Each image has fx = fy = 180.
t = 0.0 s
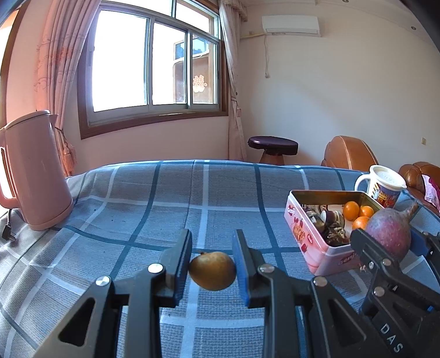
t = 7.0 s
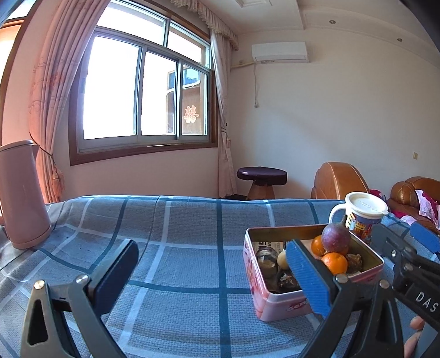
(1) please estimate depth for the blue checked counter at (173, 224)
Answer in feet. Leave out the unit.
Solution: 1.1
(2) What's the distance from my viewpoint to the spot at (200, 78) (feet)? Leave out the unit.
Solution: 6.8
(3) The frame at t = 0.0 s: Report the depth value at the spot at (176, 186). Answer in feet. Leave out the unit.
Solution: 1.1
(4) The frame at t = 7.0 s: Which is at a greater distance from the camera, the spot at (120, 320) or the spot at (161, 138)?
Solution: spot at (161, 138)
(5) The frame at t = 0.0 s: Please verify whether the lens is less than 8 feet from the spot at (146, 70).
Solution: Yes
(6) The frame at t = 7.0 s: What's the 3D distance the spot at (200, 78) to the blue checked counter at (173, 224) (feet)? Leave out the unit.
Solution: 7.4
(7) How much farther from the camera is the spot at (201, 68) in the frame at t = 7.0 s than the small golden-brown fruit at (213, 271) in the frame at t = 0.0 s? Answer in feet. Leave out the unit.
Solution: 6.1
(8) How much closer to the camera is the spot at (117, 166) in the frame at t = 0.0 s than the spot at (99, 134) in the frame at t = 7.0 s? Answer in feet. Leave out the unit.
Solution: 2.3
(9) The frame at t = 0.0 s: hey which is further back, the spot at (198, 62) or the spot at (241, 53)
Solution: spot at (241, 53)
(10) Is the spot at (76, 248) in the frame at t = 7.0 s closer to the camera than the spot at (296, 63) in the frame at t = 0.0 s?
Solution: Yes
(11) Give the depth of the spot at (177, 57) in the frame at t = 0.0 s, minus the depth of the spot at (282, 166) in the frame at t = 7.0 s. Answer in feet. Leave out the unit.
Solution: -3.0
